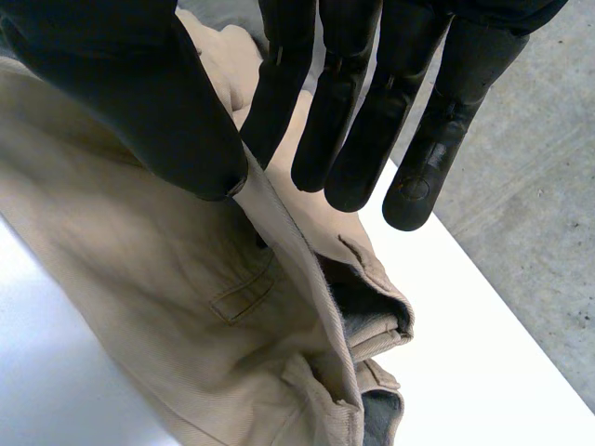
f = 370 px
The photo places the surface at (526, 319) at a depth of 572 mm.
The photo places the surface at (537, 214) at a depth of 572 mm.
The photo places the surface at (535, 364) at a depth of 481 mm.
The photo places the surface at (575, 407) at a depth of 476 mm.
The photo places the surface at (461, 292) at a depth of 472 mm.
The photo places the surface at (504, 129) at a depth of 611 mm.
